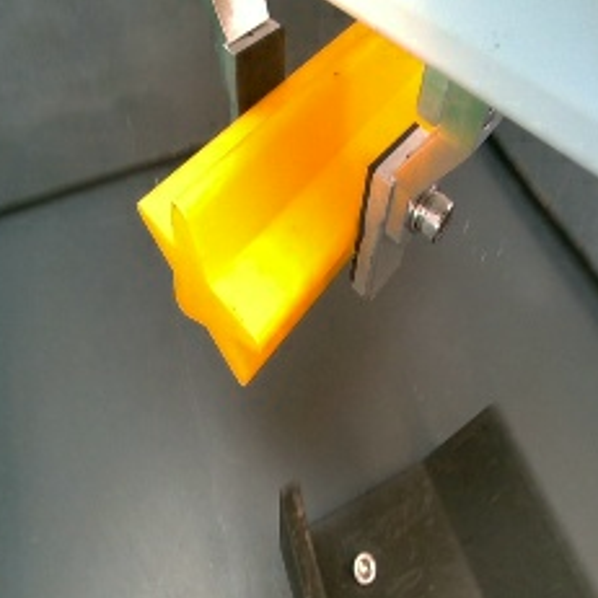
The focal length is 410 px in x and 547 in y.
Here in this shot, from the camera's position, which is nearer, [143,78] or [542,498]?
[542,498]

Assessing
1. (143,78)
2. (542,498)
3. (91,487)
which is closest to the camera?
(542,498)

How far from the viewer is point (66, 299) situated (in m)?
0.243

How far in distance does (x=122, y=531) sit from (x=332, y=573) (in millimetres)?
100

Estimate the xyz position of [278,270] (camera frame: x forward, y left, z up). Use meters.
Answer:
(0.122, 0.006, 0.006)

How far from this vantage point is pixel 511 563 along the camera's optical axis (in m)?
0.174

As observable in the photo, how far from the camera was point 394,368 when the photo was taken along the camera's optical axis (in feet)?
0.765

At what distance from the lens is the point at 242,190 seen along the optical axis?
119mm

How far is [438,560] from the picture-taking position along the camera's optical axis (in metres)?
0.186

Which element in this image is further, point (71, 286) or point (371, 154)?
point (71, 286)

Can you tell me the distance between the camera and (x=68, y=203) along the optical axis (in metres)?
0.276

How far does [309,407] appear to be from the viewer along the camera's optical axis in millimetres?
221

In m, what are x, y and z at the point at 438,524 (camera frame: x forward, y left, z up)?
(0.192, -0.065, -0.079)

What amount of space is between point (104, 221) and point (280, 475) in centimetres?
17.5

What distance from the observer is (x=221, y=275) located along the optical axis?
0.392 feet

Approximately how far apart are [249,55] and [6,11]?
0.692 feet

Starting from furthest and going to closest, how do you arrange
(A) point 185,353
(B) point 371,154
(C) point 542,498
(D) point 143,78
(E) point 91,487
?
(D) point 143,78
(A) point 185,353
(E) point 91,487
(C) point 542,498
(B) point 371,154

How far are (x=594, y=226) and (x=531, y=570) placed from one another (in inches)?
6.96

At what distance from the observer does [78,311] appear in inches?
9.43

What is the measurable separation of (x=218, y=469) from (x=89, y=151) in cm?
18.8

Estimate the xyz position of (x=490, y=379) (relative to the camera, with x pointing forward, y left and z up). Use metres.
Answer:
(0.233, -0.108, -0.034)

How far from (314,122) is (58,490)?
181 mm

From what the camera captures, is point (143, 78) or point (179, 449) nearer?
point (179, 449)
